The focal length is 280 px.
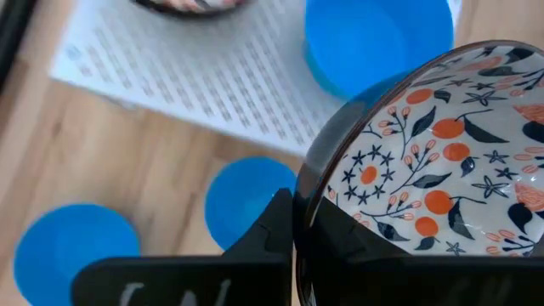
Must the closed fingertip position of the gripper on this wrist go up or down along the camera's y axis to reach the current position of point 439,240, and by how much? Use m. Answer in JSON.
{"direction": "down", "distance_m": 0.026}

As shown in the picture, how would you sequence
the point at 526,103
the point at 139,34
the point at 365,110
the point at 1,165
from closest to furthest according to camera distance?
the point at 365,110 < the point at 526,103 < the point at 139,34 < the point at 1,165

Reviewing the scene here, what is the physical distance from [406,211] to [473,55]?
0.265 ft

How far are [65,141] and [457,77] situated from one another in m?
0.392

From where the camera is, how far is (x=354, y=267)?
54 millimetres

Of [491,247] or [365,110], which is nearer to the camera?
[365,110]

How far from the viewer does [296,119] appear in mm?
239

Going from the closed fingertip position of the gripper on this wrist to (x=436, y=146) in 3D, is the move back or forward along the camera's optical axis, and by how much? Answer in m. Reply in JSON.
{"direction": "forward", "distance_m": 0.030}

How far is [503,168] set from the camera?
0.139 meters

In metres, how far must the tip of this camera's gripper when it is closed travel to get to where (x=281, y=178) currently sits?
0.234

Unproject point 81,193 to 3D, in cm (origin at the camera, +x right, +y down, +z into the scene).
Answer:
(-23.3, 4.5, 32.9)

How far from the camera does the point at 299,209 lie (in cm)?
8.6

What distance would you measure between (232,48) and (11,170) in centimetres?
30.4

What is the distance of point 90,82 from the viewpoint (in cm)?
21.2

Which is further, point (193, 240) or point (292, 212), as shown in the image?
point (193, 240)

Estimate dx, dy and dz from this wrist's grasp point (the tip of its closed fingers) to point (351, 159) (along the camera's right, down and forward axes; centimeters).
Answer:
(2.5, -1.7, 1.7)

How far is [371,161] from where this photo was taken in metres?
0.132

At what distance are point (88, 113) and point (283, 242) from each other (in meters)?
0.361

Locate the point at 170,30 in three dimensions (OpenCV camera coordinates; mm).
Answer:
(-85, -103, 224)

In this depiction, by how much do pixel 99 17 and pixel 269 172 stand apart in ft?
0.723

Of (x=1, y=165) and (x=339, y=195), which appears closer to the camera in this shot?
(x=339, y=195)

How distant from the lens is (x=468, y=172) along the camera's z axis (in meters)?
0.143

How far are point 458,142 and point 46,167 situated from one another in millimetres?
409

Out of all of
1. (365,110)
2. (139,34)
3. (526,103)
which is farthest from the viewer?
(139,34)

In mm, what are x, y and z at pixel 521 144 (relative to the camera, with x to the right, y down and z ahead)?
(120, -6, 133)

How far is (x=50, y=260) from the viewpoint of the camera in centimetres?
31.0

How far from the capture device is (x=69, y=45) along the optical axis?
0.209m
